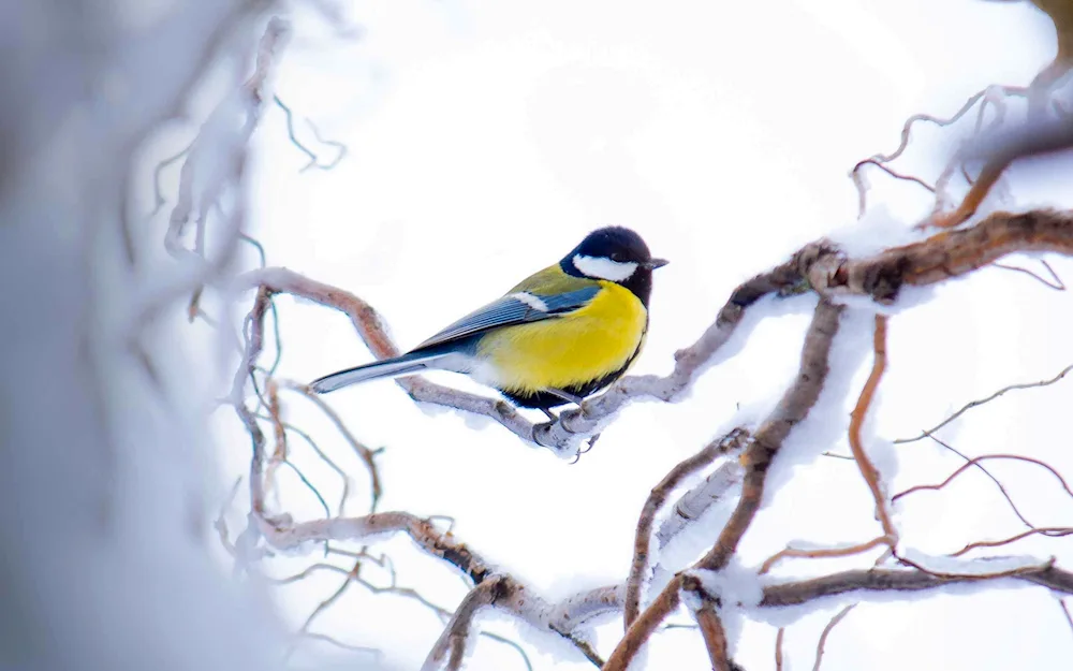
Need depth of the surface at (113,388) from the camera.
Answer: 476 mm.
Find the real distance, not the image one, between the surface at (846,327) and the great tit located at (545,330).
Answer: 186 mm.
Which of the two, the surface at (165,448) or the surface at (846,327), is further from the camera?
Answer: The surface at (165,448).
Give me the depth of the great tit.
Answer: 448 mm.
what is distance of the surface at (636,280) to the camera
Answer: 473 mm.
